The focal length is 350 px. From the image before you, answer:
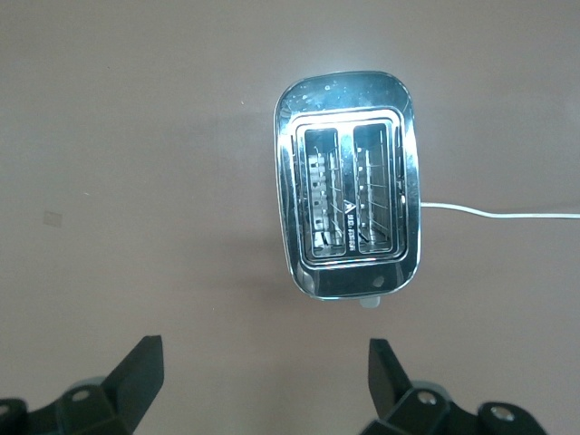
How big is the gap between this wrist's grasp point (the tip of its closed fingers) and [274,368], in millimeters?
485

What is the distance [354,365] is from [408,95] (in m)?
0.451

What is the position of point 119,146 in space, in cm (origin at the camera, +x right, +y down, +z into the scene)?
(-27.7, -11.6, 55.8)

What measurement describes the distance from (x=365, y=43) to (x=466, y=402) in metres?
0.628

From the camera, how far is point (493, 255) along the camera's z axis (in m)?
0.576

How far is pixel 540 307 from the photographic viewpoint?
1.925ft

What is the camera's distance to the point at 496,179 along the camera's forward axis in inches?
22.03

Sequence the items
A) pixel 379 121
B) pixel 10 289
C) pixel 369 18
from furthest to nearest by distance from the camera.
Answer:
pixel 10 289
pixel 369 18
pixel 379 121

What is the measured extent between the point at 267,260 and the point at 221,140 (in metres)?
0.207

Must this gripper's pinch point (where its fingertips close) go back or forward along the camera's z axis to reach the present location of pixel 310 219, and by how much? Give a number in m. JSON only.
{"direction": "forward", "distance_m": 0.226}

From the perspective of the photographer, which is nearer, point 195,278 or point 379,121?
point 379,121

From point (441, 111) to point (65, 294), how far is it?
0.687m

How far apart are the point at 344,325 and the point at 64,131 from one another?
0.556 meters

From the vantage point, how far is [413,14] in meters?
0.528

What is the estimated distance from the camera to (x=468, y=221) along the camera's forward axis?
56.9 cm

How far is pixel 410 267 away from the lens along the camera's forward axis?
0.394 m

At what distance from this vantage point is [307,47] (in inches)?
21.13

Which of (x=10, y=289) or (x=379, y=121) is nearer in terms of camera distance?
(x=379, y=121)

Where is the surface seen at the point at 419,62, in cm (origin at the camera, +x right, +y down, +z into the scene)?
(19.6, -24.1, 53.8)

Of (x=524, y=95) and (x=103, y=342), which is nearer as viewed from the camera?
(x=524, y=95)

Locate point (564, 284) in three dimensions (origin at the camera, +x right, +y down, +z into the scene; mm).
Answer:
(454, 109, 581)

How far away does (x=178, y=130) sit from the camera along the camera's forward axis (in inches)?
21.82

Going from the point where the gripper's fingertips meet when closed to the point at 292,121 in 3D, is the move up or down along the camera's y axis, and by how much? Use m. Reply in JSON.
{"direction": "up", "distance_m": 0.163}

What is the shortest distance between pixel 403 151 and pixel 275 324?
0.365m

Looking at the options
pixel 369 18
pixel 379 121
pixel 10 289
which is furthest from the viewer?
pixel 10 289

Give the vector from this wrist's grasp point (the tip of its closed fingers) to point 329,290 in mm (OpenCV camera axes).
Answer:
(53, 21, 232)

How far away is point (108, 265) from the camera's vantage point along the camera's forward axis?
58.3cm
